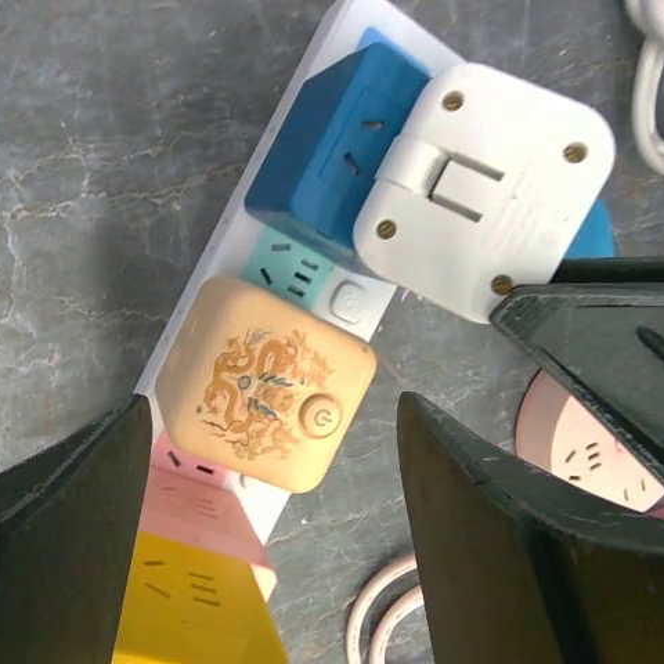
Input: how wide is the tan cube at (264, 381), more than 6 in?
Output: No
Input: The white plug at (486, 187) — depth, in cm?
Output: 16.4
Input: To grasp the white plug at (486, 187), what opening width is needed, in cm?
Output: 5.6
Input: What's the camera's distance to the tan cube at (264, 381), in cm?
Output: 18.6
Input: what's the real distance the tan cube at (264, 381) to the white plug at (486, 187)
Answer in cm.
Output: 8.5
